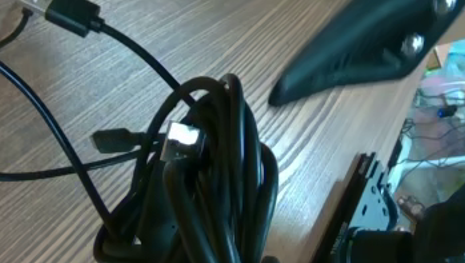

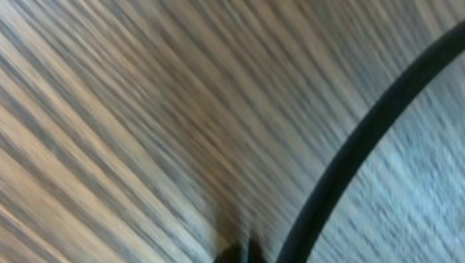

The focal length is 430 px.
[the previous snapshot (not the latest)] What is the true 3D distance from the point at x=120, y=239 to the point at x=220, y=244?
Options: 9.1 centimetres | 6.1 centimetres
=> 6.1 centimetres
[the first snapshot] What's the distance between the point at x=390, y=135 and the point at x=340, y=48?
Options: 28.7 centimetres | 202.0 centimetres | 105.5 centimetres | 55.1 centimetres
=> 55.1 centimetres
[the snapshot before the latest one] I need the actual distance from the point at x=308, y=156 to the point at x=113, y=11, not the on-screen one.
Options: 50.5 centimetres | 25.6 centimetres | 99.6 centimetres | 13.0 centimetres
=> 25.6 centimetres
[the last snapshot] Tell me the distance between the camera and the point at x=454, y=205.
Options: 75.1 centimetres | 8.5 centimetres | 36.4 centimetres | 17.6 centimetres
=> 8.5 centimetres
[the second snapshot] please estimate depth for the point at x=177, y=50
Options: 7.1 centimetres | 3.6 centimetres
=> 7.1 centimetres
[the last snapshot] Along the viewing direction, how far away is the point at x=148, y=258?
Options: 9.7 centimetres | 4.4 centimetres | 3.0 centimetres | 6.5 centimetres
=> 9.7 centimetres
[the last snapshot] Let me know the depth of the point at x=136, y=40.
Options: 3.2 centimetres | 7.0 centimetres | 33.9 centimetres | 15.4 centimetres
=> 7.0 centimetres
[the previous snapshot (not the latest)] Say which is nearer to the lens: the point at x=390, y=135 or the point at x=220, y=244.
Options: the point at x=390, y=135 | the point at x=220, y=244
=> the point at x=220, y=244
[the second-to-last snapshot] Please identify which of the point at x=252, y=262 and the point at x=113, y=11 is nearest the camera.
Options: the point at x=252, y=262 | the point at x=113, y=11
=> the point at x=252, y=262
